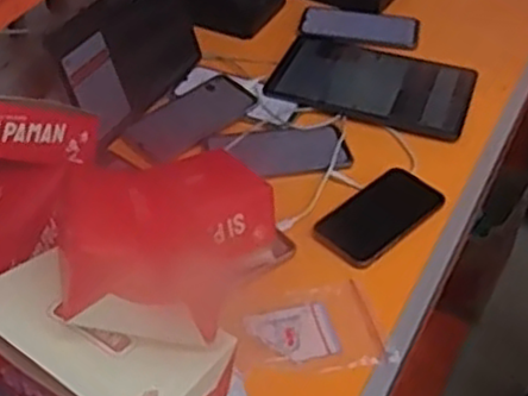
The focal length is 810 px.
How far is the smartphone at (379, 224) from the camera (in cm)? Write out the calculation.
Edges: (334, 252), (422, 181)
True span parallel to the image plane ≈ 12.6 cm
Span in the image = √((422 - 334)² + (252 - 181)²) = 113 px
Distance = focal length · true span / span in the image = 810 · 12.6 / 113 = 90.3 cm
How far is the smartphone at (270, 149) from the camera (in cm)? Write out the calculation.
Edges: (205, 147), (340, 132)
True span parallel to the image plane ≈ 16.6 cm
Span in the image = √((340 - 205)² + (147 - 132)²) = 136 px
Distance = focal length · true span / span in the image = 810 · 16.6 / 136 = 98.9 cm
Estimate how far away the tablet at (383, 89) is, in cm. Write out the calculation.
Edges: (278, 64), (469, 108)
True span parallel to the image plane ≈ 26.3 cm
Span in the image = √((469 - 278)² + (108 - 64)²) = 196 px
Distance = focal length · true span / span in the image = 810 · 26.3 / 196 = 108.7 cm
